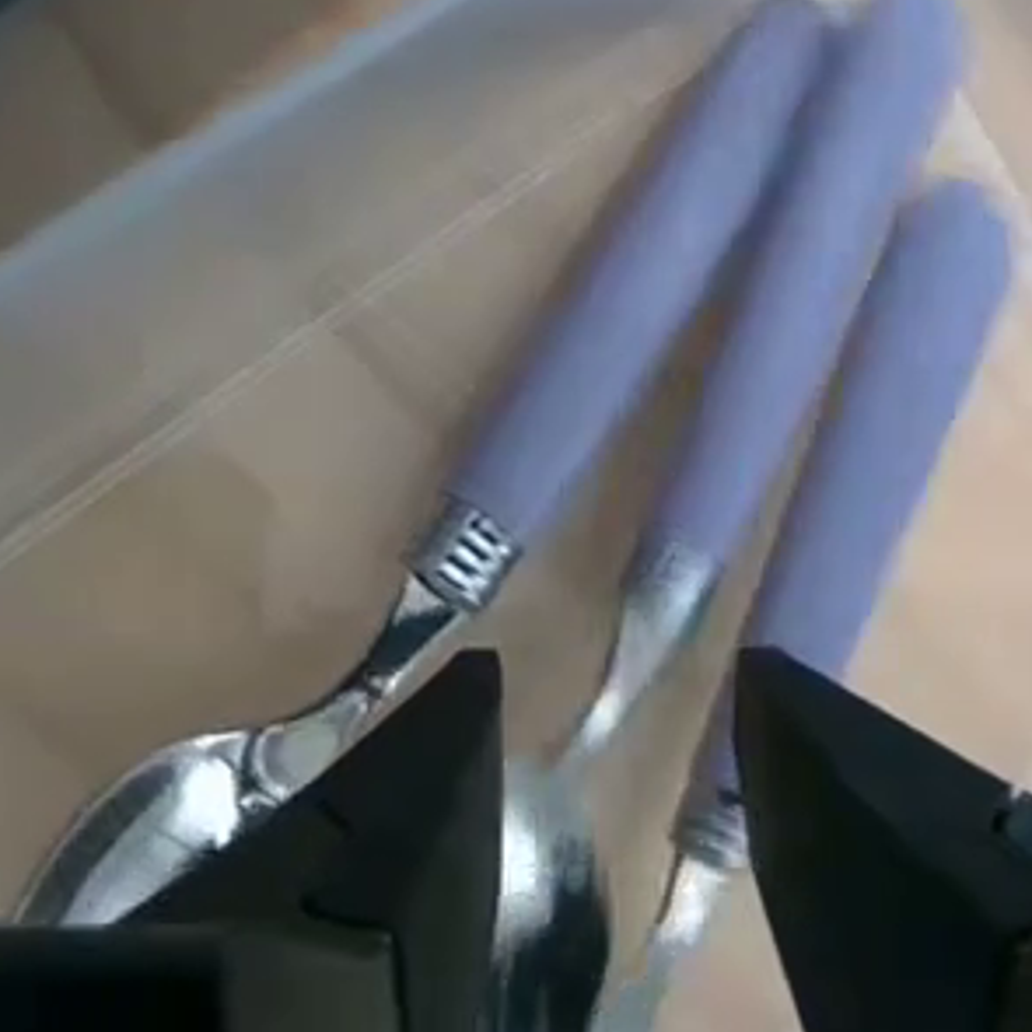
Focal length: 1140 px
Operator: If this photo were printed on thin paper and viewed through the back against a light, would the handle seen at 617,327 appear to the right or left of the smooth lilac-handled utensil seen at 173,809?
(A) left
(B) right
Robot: A
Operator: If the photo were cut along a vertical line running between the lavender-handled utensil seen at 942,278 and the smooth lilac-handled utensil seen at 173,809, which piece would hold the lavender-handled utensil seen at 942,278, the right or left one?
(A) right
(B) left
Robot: A
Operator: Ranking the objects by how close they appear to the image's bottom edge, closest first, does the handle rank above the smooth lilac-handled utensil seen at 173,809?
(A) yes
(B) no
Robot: B
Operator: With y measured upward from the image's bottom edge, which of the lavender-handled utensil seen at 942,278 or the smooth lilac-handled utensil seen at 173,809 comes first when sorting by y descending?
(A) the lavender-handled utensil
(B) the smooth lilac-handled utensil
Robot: A
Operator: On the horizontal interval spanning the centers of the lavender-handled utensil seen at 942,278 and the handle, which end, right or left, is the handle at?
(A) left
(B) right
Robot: A
